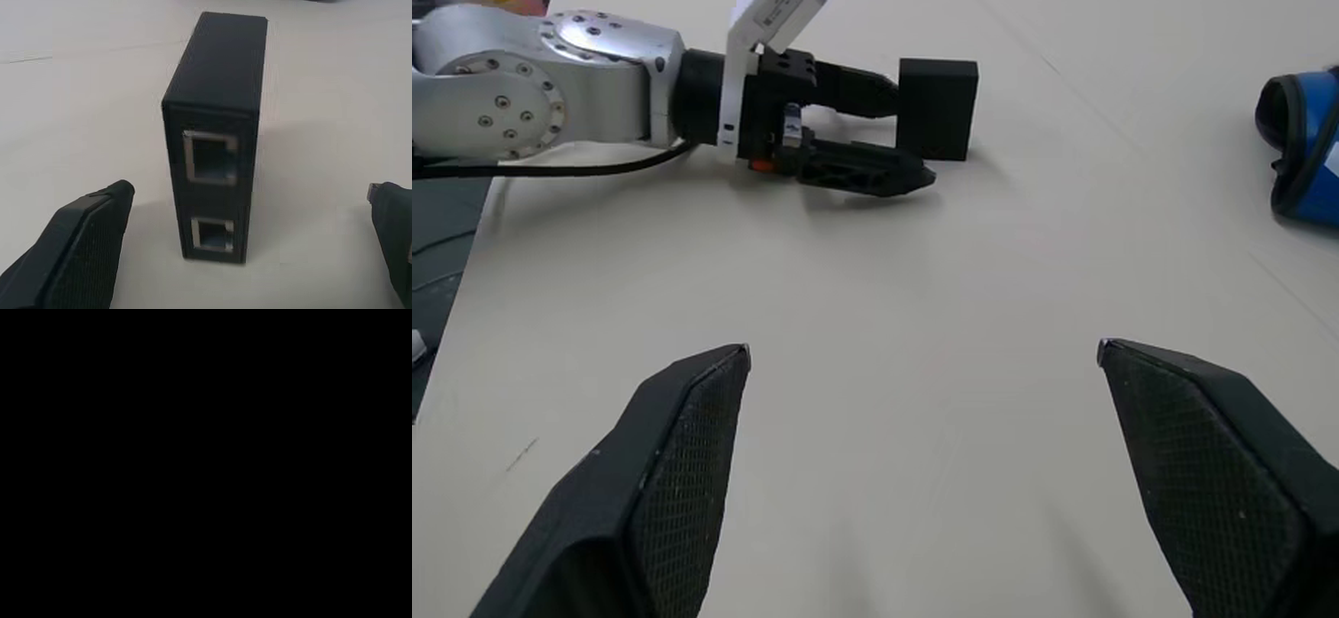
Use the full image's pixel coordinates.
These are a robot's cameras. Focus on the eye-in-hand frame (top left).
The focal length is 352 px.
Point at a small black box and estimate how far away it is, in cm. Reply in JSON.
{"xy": [215, 128], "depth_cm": 7.1}
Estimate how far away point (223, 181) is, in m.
0.080
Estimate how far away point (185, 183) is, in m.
0.081
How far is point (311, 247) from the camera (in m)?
0.104
